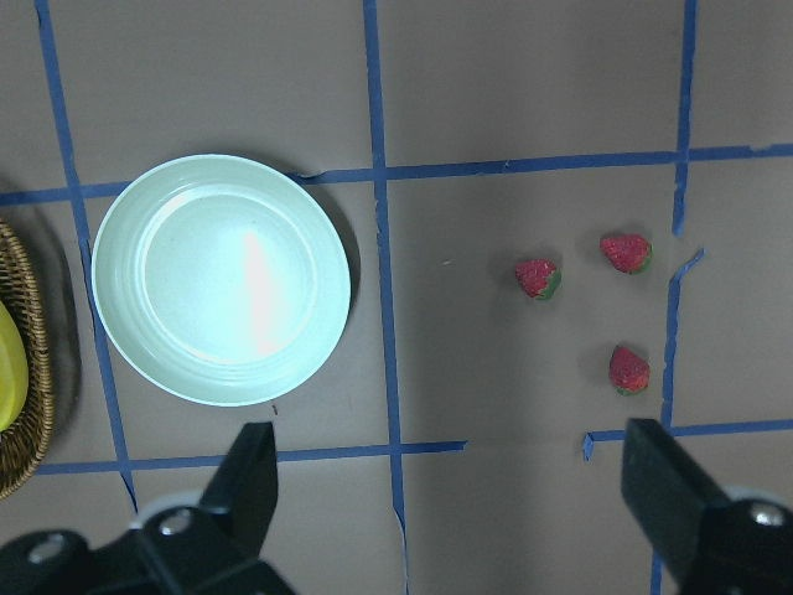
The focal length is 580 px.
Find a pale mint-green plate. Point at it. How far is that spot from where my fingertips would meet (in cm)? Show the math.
Where the fingertips would meet: at (448, 436), depth ~ 15.9 cm
Pale mint-green plate: at (221, 279), depth ~ 46.5 cm
Forward = object depth - fingertip depth = 46.5 - 15.9 = 30.6 cm
Right of the fingertips ~ -16.0 cm
Down from the fingertips ~ -5.1 cm
Total distance = sqrt(forward**2 + right**2 + down**2) = sqrt(30.6**2 + (-16.0)**2 + (-5.1)**2) = 34.9 cm
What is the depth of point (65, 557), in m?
0.091
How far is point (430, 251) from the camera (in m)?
0.467
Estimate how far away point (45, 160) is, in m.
0.445
